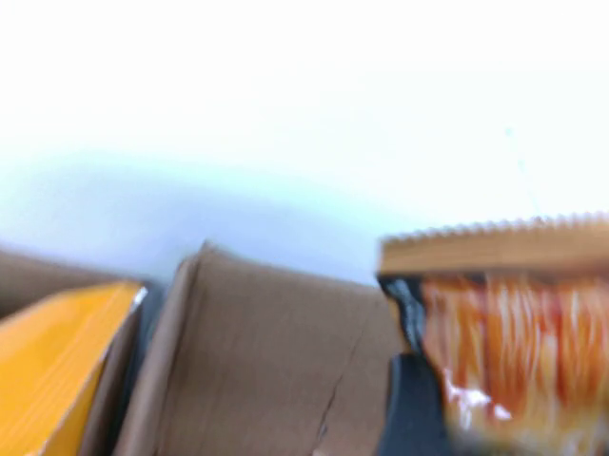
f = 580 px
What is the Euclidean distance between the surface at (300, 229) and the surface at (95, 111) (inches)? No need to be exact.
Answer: 4
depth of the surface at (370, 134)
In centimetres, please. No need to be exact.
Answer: 22
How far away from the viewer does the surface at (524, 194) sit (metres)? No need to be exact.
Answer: 0.23
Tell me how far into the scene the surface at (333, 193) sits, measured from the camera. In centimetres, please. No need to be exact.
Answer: 24
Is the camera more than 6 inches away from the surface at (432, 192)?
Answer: yep
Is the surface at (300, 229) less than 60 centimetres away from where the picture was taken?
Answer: yep
